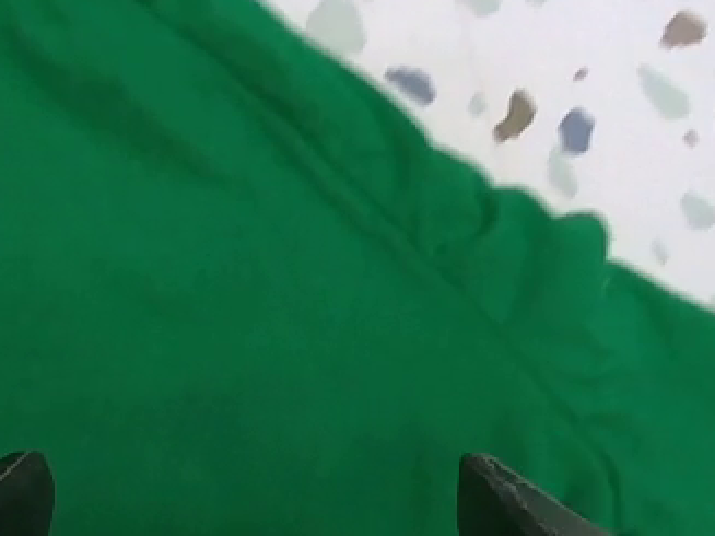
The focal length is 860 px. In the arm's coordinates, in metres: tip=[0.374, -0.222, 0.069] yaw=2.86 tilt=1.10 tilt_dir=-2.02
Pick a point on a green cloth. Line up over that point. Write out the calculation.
Green cloth: at (14, 184)
Spot straight below the gripper: (191, 489)
Gap right in the image ≈ -0.044 m
Gap up in the image ≈ 0.070 m
Image right, in the arm's axes = (cos(yaw), sin(yaw)) = (cos(2.86), sin(2.86)) = (-0.961, 0.278)
Image up, in the arm's axes = (-sin(yaw), cos(yaw)) = (-0.278, -0.961)
Move = gap right * image right + gap up * image up = -0.044 * (-0.961, 0.278) + 0.070 * (-0.278, -0.961) = (0.023, -0.080) m
New position = tip + move = (0.374, -0.222) + (0.023, -0.080) = (0.397, -0.302) m
Length of the move = sqrt(0.023^2 + (-0.080)^2) = 0.083 m
Lined up to begin with (within 0.02 m)? 0.083 >= 0.02, so no
